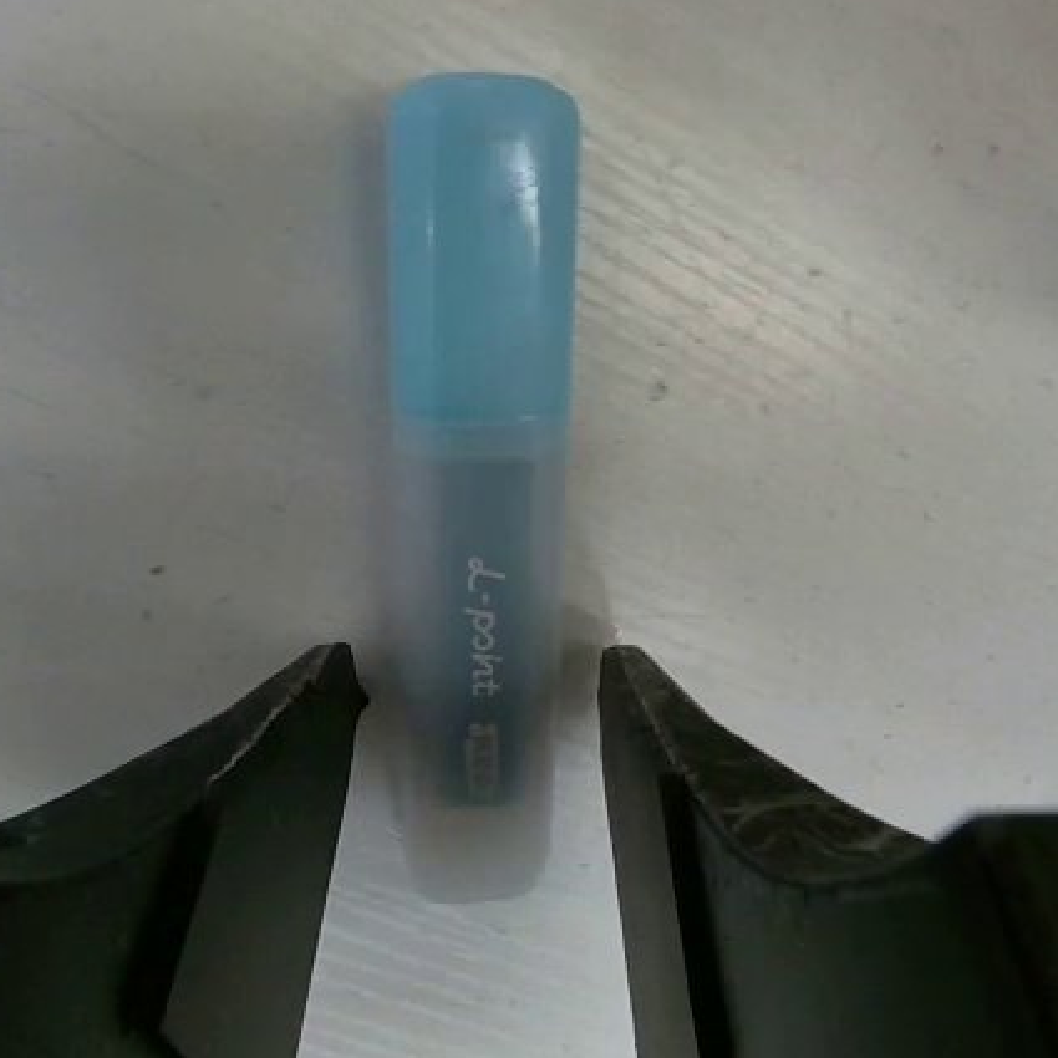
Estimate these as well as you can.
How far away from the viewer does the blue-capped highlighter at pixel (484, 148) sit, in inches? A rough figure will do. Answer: Roughly 5 in from the viewpoint.
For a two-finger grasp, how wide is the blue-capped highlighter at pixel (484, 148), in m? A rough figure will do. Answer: Just about 0.02 m.
